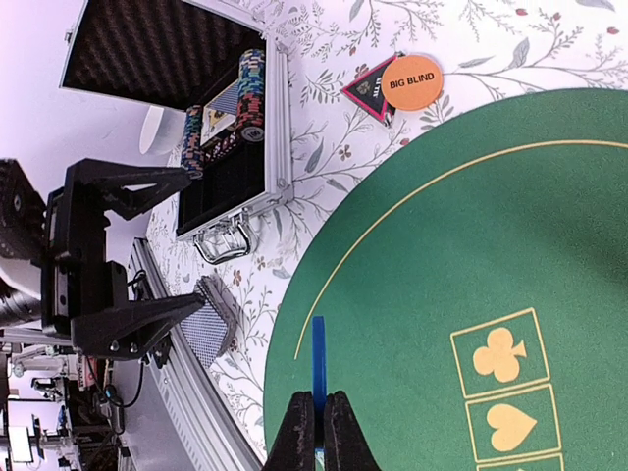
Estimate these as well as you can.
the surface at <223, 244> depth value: 394 millimeters
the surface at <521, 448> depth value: 142 millimeters
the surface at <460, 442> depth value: 170 millimeters
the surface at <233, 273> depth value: 372 millimeters
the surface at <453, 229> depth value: 200 millimeters
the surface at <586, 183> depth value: 143 millimeters
